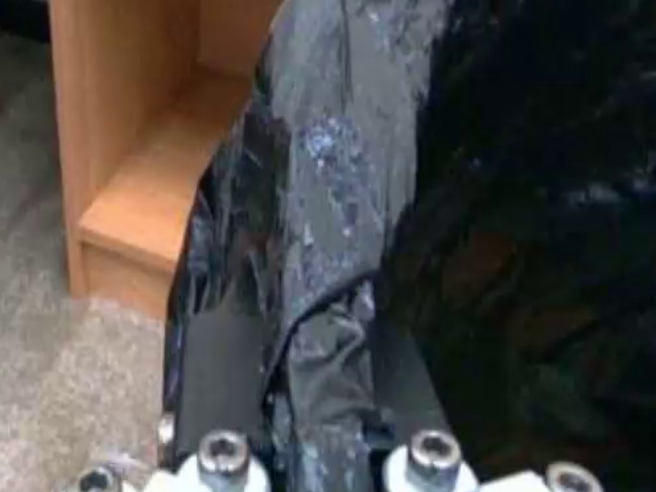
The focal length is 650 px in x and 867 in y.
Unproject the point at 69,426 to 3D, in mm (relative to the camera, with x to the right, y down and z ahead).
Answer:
(-215, 113, 506)

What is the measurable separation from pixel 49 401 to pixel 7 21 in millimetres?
597

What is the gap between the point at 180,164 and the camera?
2.113ft

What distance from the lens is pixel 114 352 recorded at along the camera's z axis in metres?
0.564

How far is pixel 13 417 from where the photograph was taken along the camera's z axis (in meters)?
0.501

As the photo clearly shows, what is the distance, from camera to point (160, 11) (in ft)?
2.126

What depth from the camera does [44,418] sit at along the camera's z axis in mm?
507

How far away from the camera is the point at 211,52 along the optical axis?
79.1 cm

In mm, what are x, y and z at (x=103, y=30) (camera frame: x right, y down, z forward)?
(-192, -139, 538)

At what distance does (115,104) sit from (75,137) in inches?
2.58

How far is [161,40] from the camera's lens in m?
0.662

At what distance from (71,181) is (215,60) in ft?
0.958

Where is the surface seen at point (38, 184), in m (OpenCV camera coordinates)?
(-0.331, -0.055, 0.703)

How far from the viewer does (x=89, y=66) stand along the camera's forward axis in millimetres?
522

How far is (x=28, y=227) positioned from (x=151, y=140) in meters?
0.152

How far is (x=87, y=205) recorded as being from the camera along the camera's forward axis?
571mm
